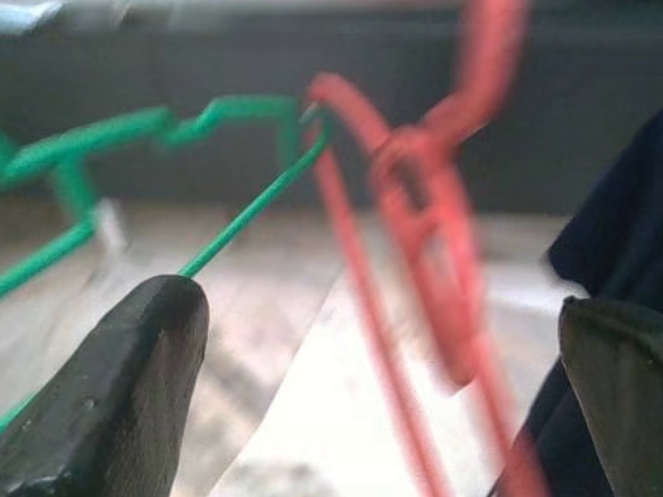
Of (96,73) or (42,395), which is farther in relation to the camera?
(96,73)

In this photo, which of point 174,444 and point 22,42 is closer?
point 174,444

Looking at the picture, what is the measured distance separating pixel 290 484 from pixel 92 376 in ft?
2.858

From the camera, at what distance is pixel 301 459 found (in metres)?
0.883

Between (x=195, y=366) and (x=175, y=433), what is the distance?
15 mm

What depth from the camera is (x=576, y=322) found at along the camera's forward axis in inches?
3.76

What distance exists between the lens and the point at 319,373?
99.7cm

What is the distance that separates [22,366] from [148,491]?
110.1cm

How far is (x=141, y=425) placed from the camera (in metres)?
0.067

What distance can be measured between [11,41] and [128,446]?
95.1 centimetres

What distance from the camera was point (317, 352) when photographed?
1.030 m

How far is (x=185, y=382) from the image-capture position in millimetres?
90

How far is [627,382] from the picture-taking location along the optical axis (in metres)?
0.079

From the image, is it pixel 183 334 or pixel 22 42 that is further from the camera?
pixel 22 42

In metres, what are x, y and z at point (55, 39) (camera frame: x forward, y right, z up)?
(0.814, -0.418, 0.317)

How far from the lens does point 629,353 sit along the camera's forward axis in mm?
78

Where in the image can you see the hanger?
[432, 255]

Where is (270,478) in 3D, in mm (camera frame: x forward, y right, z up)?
(863, -99, -371)
